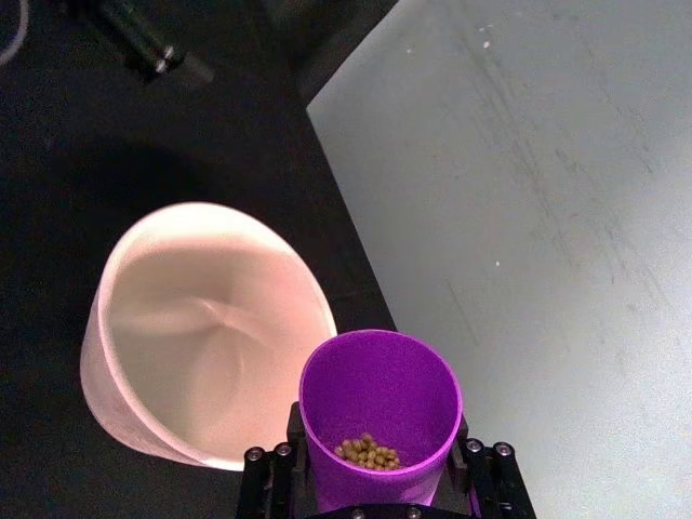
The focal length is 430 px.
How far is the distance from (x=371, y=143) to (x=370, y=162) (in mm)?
37

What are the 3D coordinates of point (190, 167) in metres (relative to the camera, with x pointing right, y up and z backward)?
(-0.125, 0.076, -0.345)

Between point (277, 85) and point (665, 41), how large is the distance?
1.655 ft

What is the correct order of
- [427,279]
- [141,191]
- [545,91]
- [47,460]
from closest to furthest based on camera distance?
[47,460]
[141,191]
[545,91]
[427,279]

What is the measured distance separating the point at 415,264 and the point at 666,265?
0.365 meters

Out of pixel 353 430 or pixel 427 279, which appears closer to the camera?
pixel 353 430

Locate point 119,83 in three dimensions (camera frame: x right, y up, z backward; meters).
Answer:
(-0.177, 0.139, -0.331)

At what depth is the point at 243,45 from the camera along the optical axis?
0.480 meters

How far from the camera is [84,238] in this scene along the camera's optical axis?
253mm

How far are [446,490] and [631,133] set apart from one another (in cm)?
51.7

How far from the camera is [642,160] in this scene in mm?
565

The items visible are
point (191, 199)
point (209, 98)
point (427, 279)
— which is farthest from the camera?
point (427, 279)

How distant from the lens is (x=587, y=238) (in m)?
0.606

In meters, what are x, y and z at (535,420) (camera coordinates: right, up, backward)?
(0.295, -0.248, -0.654)

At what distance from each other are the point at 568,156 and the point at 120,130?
58.1 centimetres

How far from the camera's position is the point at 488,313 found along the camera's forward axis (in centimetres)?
69.3

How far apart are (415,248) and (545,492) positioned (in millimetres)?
437

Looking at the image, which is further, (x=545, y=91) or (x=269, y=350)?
(x=545, y=91)

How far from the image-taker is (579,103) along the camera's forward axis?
0.607 metres

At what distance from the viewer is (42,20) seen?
0.302m

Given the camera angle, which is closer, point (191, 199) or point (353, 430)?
point (353, 430)

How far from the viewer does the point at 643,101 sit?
56.3cm

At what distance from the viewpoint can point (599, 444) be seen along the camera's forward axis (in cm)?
60.4
